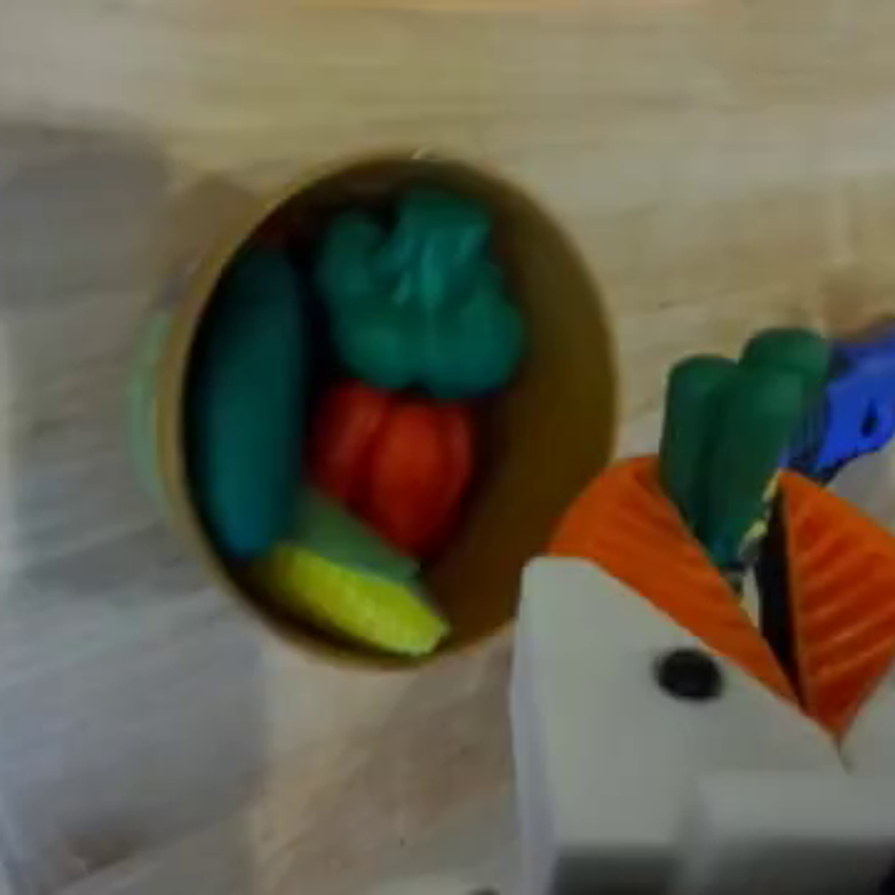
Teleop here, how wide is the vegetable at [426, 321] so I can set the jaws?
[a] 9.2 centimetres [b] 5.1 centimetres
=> b
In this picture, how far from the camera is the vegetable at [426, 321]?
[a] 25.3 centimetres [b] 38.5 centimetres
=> a
